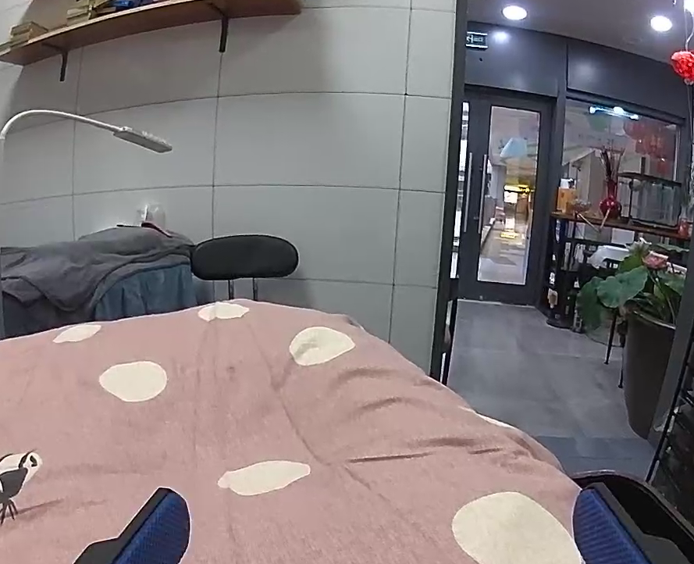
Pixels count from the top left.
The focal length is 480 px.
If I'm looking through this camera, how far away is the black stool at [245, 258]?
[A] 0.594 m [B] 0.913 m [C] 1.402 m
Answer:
C
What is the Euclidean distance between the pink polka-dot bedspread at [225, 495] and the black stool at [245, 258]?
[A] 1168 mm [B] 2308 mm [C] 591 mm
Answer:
A
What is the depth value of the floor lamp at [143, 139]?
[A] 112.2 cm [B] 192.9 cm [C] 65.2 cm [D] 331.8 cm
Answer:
A
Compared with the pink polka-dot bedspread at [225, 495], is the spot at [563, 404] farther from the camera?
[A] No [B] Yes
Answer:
B
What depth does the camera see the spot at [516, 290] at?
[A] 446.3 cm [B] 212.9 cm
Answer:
A
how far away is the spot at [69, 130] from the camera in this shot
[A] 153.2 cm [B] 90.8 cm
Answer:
A
